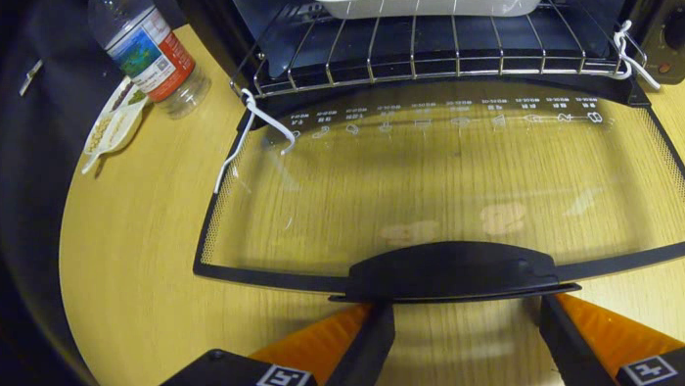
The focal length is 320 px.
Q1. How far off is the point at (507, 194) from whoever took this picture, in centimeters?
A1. 15.6 cm

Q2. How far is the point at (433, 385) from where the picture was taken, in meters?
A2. 0.129 m

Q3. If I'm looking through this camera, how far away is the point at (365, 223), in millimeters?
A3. 179 mm

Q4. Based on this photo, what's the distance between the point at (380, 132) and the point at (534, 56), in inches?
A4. 4.5 in

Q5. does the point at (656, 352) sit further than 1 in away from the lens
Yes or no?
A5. Yes

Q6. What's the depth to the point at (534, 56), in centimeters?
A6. 14.4 cm

